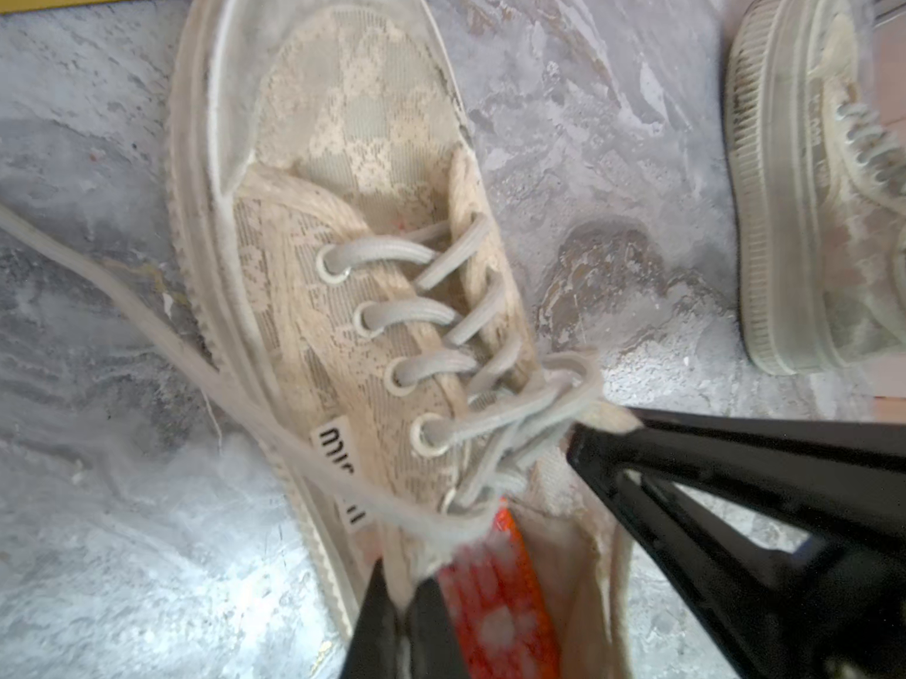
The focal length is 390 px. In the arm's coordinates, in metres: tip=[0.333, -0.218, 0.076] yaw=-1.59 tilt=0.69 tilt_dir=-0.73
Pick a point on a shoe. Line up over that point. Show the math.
Shoe: at (836, 199)
Where the gripper would land: (325, 496)
Offset right in the image ~ 0.307 m
Offset up in the image ~ 0.140 m
Image right, in the arm's axes = (cos(yaw), sin(yaw)) = (cos(-1.59), sin(-1.59)) = (-0.019, -1.000)
Image up, in the arm's axes = (-sin(yaw), cos(yaw)) = (1.000, -0.019)
Move = offset right * image right + offset up * image up = 0.307 * (-0.019, -1.000) + 0.140 * (1.000, -0.019) = (0.134, -0.310) m
New position = tip + move = (0.333, -0.218) + (0.134, -0.310) = (0.467, -0.528) m
Distance to move = sqrt(0.134**2 + (-0.310)**2) = 0.338 m
Already lined up (within 0.02 m)? 0.338 >= 0.02, so no
